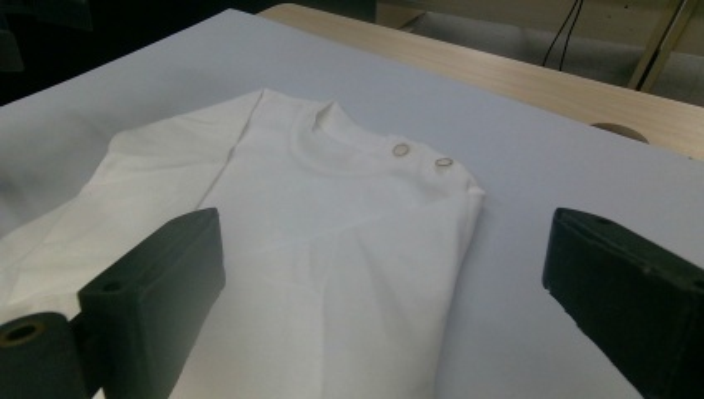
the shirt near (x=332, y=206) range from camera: 25 centimetres
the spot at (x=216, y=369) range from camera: 18 centimetres
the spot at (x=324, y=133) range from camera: 30 centimetres
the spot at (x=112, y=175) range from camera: 30 centimetres
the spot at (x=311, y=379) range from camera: 17 centimetres
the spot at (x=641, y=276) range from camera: 7 centimetres
